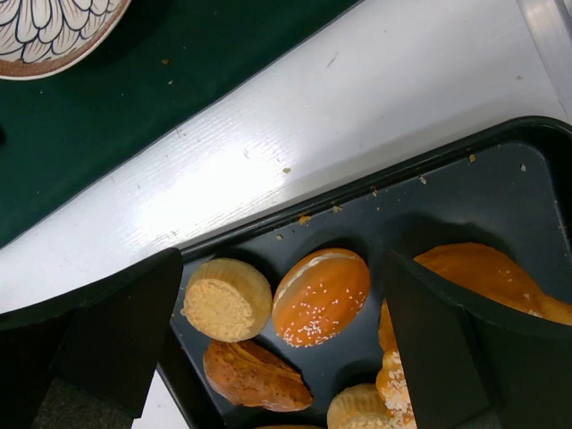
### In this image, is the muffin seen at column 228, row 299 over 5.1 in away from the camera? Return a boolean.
True

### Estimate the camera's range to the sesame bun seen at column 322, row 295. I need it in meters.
Depth: 0.228 m.

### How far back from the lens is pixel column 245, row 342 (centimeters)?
About 28.9 cm.

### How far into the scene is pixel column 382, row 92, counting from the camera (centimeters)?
It's about 23.3 cm away.

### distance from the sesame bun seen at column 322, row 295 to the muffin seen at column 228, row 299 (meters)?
approx 0.068 m

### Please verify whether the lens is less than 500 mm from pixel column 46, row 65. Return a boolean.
True

